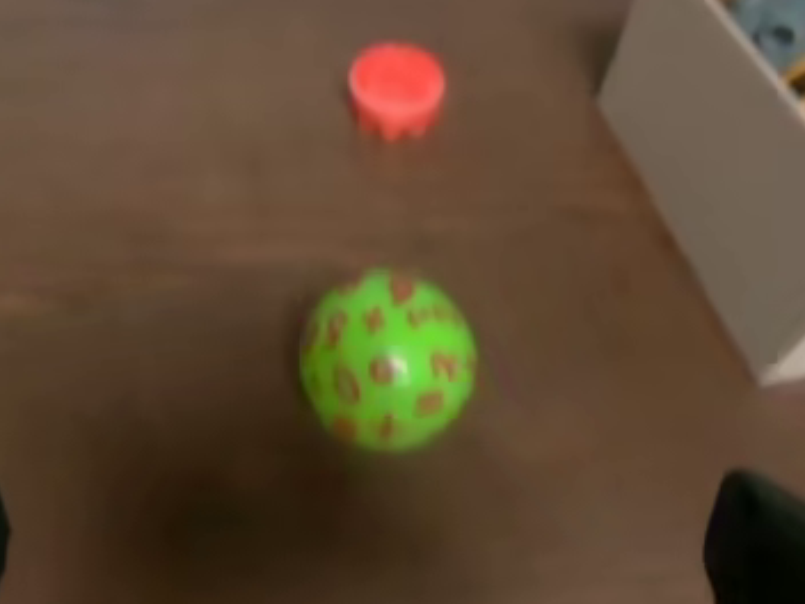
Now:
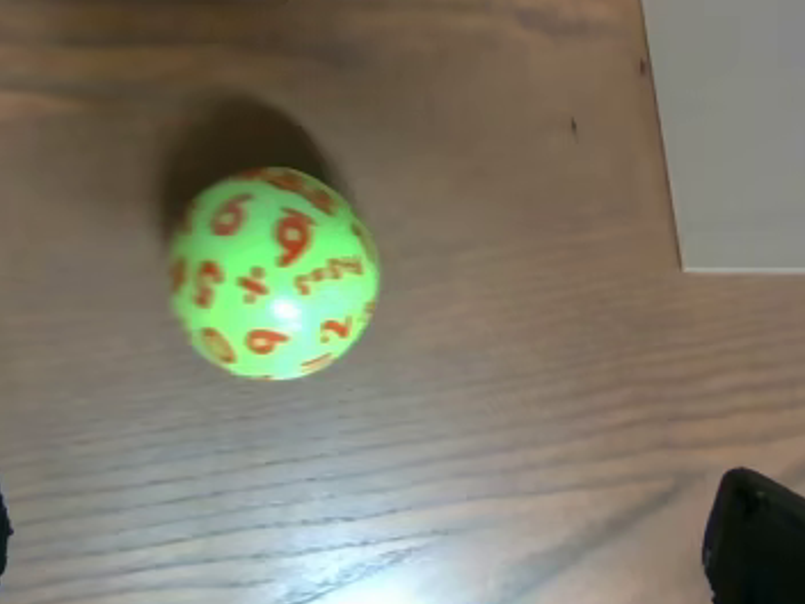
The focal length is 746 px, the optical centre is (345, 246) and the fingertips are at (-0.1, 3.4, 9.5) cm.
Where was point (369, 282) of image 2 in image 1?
[467, 338]
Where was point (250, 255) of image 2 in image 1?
[369, 300]
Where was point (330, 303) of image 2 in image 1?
[436, 339]
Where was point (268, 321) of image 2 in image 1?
[386, 351]
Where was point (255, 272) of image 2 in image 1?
[375, 311]
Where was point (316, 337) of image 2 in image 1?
[427, 370]
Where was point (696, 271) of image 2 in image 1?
[770, 381]
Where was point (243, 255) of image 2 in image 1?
[363, 302]
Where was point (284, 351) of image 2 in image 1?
[401, 383]
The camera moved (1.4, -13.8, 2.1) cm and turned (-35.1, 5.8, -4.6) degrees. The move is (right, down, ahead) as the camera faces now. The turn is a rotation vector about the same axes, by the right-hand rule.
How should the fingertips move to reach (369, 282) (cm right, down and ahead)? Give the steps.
In image 1: (467, 338)
Lens distortion: small
Without the rotation = (467, 338) rotated by (35.1, -5.8, 4.6) degrees = (410, -142)
Parallax in y = -142 - 282 = -424 px
Pixels from centre = -142 - 246 = -388 px
Depth = (focal length · move down - pixels from centre · move ahead) / parallax = (746 · (-13.8) - (-388) · 2.1) / (-424) = (-10294.8 - (-814.8)) / (-424) = -9480 / (-424) = 22.4 cm
Right of the camera = (x - centre x) · depth / focal length = (369 - 345) · 22.4 / 746 = 0.7 cm
Down from the camera = (y - centre y) · depth / focal length = (282 - 246) · 22.4 / 746 = 1.1 cm
Offset = (right, down, depth) - fingertips = (0.7, 1.1, 22.4) - (-0.1, 3.4, 9.5) = (0.8, -2.3, 12.9) cm
Between the fingers? no
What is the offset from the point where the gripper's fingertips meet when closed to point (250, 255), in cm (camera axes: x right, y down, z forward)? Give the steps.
In image 1: (369, 300)
Lens distortion: small
Without the rotation = (369, 300) rotated by (35.1, -5.8, 4.6) degrees = (304, -203)
Parallax in y = -203 - 255 = -458 px
Pixels from centre = -203 - 246 = -449 px
Depth = (focal length · move down - pixels from centre · move ahead) / parallax = (746 · (-13.8) - (-449) · 2.1) / (-458) = (-10294.8 - (-942.9)) / (-458) = -9351.9 / (-458) = 20.4 cm
Right of the camera = (x - centre x) · depth / focal length = (250 - 345) · 20.4 / 746 = -2.6 cm
Down from the camera = (y - centre y) · depth / focal length = (255 - 246) · 20.4 / 746 = 0.2 cm
Offset = (right, down, depth) - fingertips = (-2.6, 0.2, 20.4) - (-0.1, 3.4, 9.5) = (-2.5, -3.2, 10.9) cm
Between the fingers? no
